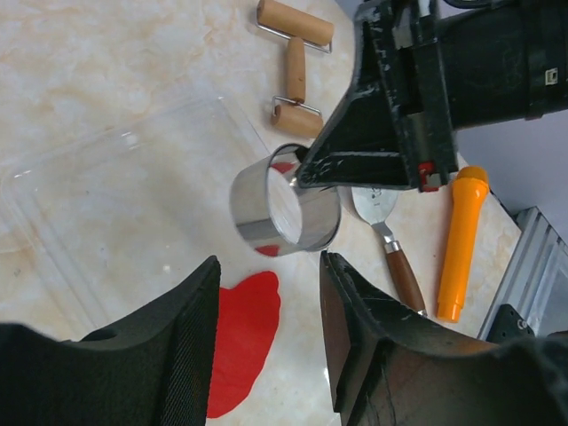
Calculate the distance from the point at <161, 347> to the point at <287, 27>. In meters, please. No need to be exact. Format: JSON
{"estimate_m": 0.51}
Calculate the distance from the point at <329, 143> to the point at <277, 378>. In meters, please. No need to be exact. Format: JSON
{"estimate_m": 0.26}
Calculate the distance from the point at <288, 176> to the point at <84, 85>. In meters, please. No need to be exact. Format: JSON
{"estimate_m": 0.25}
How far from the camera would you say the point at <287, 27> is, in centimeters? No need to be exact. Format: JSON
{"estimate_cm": 50}
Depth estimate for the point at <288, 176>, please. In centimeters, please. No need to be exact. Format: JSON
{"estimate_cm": 26}
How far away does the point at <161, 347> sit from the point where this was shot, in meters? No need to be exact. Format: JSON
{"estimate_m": 0.07}
